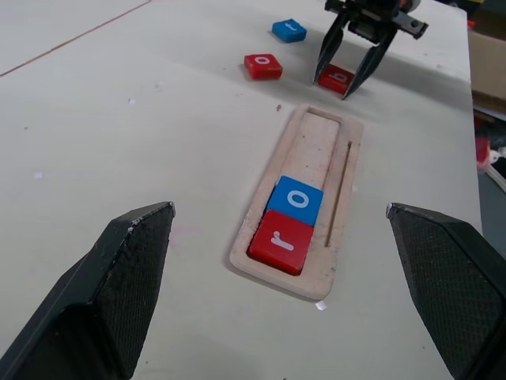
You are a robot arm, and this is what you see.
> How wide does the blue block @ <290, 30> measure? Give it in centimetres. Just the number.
3.8
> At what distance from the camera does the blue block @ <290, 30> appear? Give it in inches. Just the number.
13.7
